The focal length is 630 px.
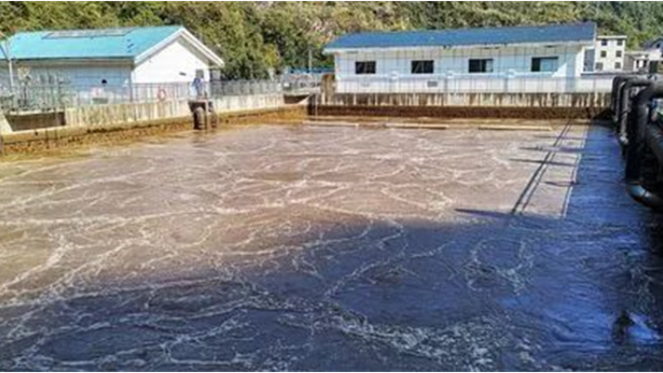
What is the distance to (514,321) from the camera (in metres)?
5.52

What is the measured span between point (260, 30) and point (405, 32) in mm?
23891

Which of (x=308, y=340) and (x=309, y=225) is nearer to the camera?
(x=308, y=340)

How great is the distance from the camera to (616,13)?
49.0 meters

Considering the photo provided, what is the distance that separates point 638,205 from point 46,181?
34.5 ft

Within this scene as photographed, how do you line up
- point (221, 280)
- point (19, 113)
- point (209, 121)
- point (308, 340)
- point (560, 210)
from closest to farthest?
point (308, 340)
point (221, 280)
point (560, 210)
point (19, 113)
point (209, 121)

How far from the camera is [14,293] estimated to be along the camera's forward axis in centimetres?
621

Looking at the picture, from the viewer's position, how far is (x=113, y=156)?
1553cm

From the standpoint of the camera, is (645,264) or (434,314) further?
(645,264)

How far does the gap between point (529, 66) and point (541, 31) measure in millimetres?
1794

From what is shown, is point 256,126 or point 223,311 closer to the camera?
point 223,311

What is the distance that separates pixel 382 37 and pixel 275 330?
2567cm

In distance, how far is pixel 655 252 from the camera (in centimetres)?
739

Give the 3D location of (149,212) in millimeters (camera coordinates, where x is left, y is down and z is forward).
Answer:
(2789, 396, 9648)

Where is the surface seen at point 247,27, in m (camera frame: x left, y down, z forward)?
(6.73, -12.67, 50.34)

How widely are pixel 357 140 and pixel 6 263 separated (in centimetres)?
1273

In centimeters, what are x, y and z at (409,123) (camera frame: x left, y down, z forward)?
(-290, -234, 2352)

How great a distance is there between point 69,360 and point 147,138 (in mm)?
14969

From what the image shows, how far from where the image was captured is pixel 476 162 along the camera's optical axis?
14.4 metres

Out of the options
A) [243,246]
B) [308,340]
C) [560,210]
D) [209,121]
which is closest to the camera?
[308,340]

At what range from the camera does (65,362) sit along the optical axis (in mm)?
4844

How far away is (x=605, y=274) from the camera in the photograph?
6.66m

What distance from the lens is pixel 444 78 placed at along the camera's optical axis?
26344 mm
